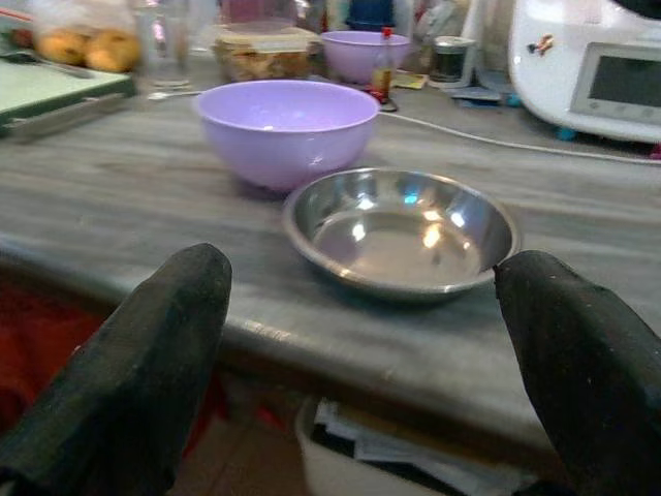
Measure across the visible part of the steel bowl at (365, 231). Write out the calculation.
True size ≈ 12.7 cm
Edge pixels: (282, 221), (516, 250)
Apparent size = sqrt((516 - 282)^2 + (250 - 221)^2) = 236 px
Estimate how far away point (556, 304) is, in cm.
7.5
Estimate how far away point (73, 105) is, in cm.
47.4
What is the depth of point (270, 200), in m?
0.31
